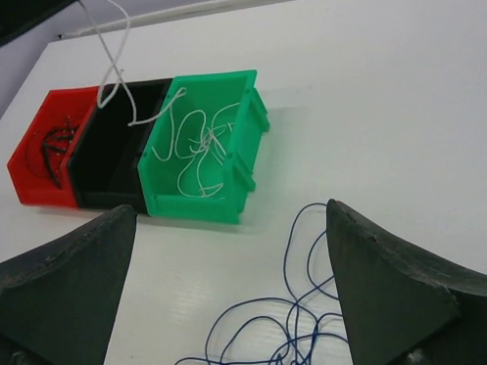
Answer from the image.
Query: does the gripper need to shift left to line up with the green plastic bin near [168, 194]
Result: yes
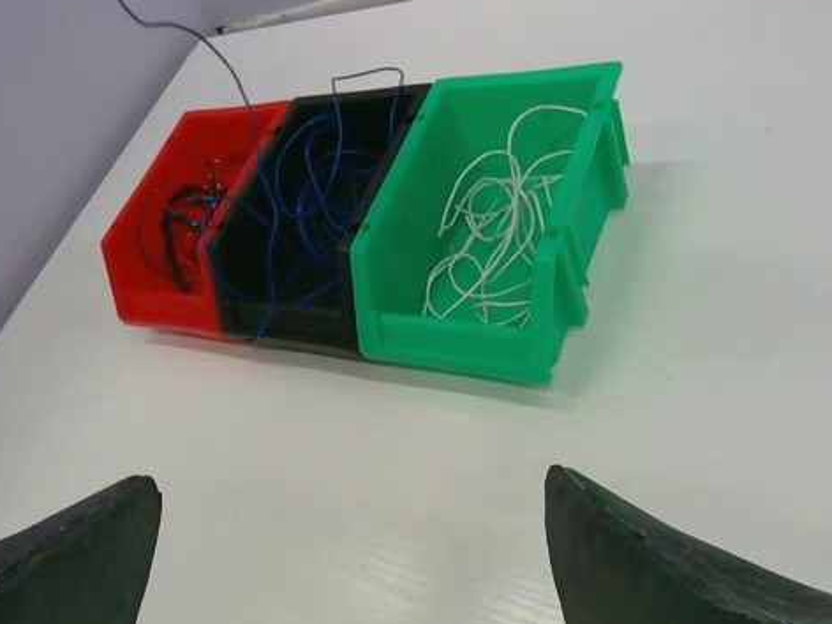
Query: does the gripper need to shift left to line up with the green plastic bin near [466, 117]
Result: no
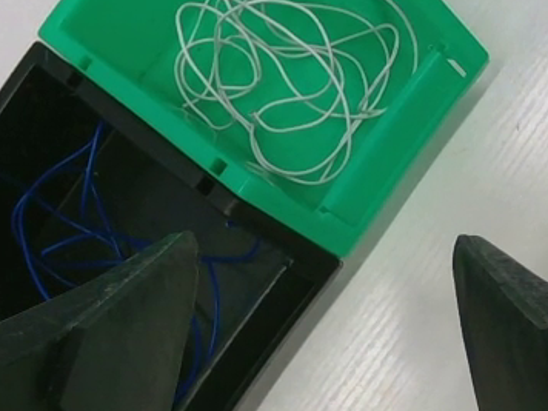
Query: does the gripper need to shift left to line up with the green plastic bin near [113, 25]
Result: yes
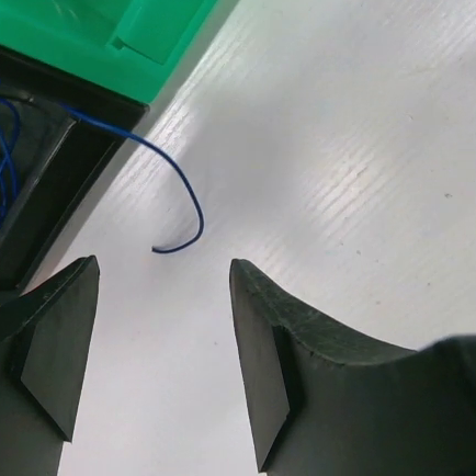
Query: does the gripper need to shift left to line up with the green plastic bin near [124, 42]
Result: yes
